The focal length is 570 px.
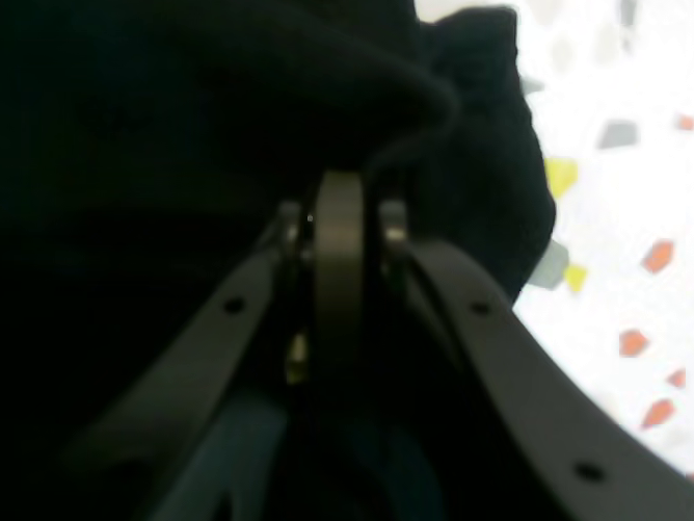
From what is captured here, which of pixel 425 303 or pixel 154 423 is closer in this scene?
pixel 154 423

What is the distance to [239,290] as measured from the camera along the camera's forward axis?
0.089 m

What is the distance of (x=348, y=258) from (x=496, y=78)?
0.068 metres

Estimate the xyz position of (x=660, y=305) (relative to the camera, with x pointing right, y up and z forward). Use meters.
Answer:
(0.090, -0.013, 0.161)

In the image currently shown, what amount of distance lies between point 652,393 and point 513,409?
125 mm

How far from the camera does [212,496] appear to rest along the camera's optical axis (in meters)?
0.065

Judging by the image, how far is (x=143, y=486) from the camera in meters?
0.054

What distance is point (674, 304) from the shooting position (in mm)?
162

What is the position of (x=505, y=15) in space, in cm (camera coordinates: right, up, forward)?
(4.0, 6.1, 14.2)

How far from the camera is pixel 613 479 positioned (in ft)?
0.182

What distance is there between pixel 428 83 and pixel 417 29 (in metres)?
0.014

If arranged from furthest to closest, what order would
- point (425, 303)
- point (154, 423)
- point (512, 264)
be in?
1. point (512, 264)
2. point (425, 303)
3. point (154, 423)

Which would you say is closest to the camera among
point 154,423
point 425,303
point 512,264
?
point 154,423

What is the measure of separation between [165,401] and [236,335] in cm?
1.5

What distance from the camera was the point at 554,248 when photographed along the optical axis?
0.155m

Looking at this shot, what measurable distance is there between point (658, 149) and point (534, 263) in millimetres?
47

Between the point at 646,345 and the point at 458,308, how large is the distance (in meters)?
0.107

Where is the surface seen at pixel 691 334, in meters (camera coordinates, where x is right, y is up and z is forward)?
(0.100, -0.021, 0.164)

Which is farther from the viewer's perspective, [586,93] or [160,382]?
[586,93]

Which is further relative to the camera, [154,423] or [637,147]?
[637,147]

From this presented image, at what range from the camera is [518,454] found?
60 millimetres

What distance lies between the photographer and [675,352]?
0.164 m

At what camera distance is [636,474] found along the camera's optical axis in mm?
56
